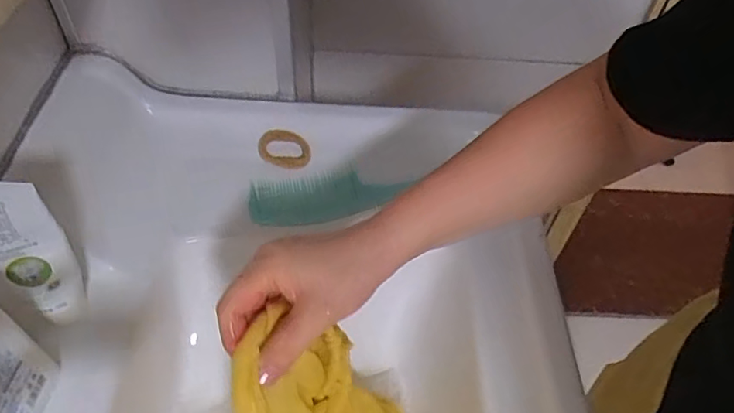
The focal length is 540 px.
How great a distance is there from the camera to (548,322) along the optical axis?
1.488ft

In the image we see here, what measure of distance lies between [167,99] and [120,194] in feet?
0.423

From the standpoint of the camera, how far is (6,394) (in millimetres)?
359

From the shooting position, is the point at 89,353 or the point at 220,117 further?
the point at 220,117

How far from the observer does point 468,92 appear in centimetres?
91.2

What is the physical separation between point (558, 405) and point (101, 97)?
0.501 m

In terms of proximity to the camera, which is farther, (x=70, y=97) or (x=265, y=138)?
(x=265, y=138)

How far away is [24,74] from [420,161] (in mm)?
394

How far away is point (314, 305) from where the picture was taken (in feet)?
1.155

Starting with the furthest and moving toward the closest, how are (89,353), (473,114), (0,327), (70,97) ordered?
(473,114) → (70,97) → (89,353) → (0,327)

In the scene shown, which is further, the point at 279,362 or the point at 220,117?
the point at 220,117

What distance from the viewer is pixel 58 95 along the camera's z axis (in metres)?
0.505

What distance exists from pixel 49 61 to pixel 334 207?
314mm

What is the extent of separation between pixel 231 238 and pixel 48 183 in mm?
163

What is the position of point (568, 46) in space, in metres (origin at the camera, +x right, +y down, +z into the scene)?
(0.333, -0.264, 0.898)

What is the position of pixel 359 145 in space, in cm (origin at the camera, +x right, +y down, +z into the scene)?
(-0.8, -6.6, 58.2)

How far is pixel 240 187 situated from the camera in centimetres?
56.0

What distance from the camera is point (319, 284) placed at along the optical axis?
0.352 meters

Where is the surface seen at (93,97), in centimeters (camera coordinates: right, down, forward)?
(-26.6, -10.7, 53.0)

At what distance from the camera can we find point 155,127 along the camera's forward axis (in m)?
0.558

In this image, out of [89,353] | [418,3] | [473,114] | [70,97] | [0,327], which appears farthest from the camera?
[418,3]

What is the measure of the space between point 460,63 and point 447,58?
0.027 meters

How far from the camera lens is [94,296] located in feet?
1.506
